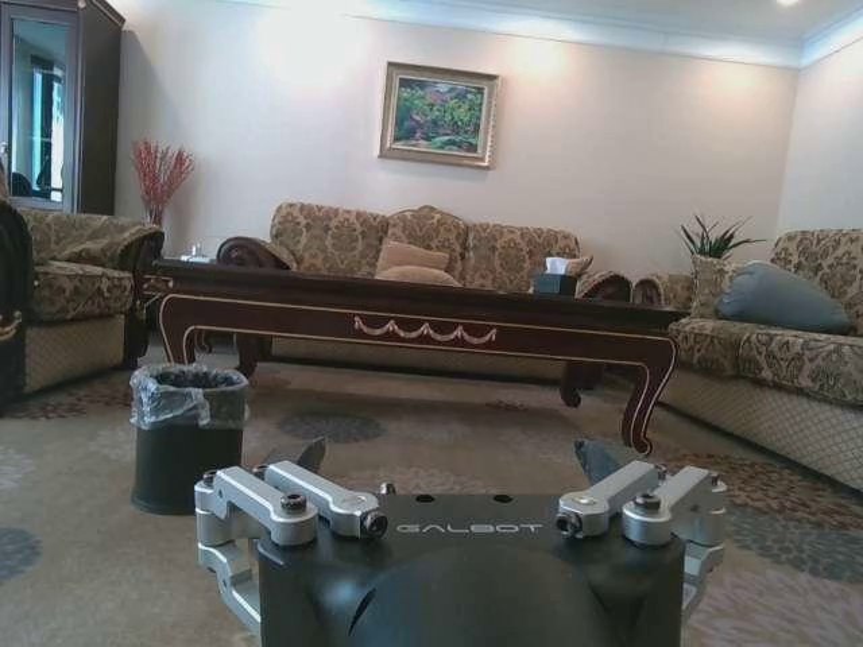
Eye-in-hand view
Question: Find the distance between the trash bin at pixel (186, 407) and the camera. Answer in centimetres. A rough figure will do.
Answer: 105 centimetres.

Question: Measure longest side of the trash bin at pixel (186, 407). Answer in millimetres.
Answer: 346 millimetres.

